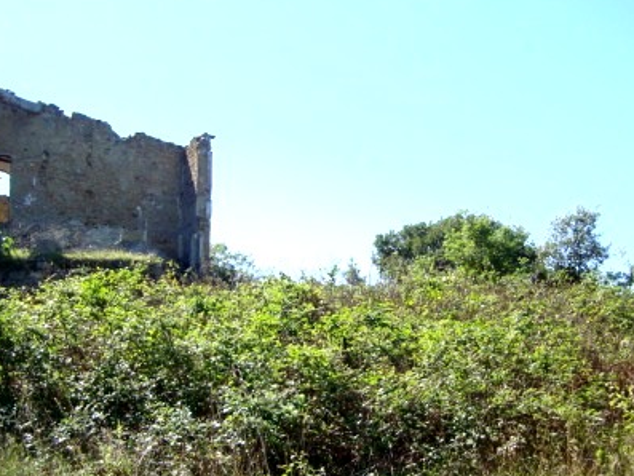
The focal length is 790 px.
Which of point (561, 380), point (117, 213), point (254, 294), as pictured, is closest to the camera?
point (561, 380)

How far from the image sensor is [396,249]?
119ft

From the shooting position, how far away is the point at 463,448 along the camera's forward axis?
5.74 m

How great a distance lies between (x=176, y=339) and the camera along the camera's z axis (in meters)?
6.61

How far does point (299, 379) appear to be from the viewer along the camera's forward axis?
6217 mm

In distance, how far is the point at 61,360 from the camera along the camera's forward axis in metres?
6.52

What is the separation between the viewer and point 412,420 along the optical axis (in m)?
5.91

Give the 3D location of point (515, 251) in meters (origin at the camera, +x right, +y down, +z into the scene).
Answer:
(5.04, 0.35, 19.87)

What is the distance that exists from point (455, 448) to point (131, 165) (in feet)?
55.3

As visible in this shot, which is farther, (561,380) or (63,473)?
(561,380)

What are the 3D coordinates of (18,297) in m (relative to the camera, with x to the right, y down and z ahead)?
(-2.98, 0.60, 8.11)

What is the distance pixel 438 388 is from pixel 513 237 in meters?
14.7

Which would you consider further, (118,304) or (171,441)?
(118,304)

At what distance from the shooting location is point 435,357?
6.60 metres

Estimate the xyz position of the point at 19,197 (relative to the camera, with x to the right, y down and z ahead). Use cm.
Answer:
(-687, -95, 1875)

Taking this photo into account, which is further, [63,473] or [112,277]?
[112,277]

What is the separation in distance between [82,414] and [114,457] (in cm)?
68

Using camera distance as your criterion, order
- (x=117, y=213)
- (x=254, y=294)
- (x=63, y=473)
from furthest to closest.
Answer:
1. (x=117, y=213)
2. (x=254, y=294)
3. (x=63, y=473)

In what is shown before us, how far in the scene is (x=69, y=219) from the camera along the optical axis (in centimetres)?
1920

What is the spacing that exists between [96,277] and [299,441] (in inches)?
149

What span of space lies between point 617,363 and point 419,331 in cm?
241

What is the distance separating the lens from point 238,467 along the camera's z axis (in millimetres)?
5296

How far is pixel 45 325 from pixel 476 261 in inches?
478
